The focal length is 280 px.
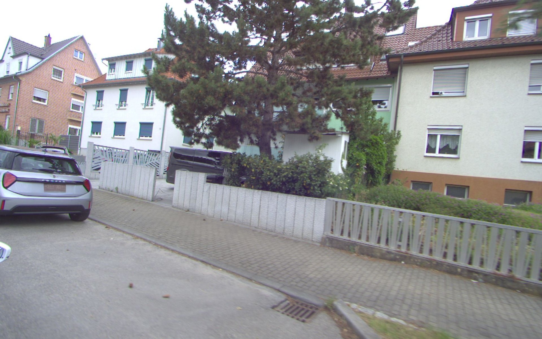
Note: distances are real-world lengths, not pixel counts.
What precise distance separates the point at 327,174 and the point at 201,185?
3.86 m

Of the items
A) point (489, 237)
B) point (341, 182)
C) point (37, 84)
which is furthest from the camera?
point (37, 84)

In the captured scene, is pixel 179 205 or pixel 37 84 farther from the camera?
pixel 37 84

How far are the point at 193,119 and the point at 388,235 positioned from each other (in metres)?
6.50

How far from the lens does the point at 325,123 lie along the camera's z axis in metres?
8.06

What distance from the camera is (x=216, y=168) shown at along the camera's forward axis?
12546 millimetres

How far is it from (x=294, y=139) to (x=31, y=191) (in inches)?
262

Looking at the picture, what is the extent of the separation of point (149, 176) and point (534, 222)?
421 inches

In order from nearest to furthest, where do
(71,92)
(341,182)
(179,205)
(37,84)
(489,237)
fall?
(489,237)
(341,182)
(179,205)
(37,84)
(71,92)

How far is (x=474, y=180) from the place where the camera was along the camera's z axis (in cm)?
1290

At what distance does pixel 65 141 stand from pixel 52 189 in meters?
28.9

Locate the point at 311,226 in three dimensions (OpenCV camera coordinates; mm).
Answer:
(945, 1146, 6663)

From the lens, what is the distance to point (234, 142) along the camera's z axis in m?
8.46

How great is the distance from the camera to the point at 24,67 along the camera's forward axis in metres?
29.7

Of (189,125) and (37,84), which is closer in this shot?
(189,125)

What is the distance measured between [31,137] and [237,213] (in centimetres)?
3349

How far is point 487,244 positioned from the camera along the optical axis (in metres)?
5.00

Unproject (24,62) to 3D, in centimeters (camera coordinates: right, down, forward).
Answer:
(-2634, -1169, 2967)

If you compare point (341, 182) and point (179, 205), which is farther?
point (179, 205)

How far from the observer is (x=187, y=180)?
8.81 meters

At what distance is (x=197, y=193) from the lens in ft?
28.1

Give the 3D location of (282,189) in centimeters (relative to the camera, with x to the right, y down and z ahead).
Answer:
(28, 33, 776)

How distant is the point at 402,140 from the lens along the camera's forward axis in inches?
567
